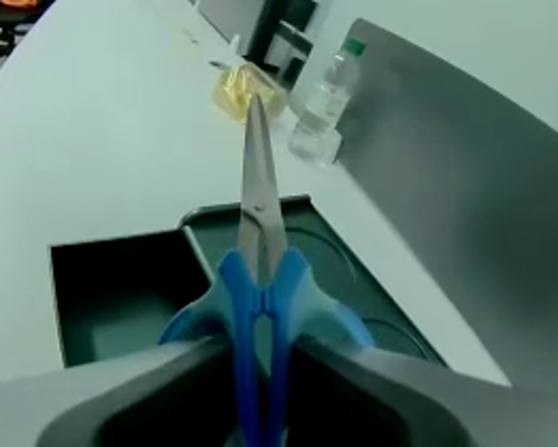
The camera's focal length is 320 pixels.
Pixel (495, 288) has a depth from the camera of 0.352 m.
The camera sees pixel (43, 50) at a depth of 0.503 m.
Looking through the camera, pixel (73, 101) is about 0.425 m away.
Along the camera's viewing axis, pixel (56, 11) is 0.687 m out.
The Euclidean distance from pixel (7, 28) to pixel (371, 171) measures 2.119 m.
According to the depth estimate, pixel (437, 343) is 0.361 m from the camera.
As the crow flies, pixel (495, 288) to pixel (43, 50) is 0.874 m.
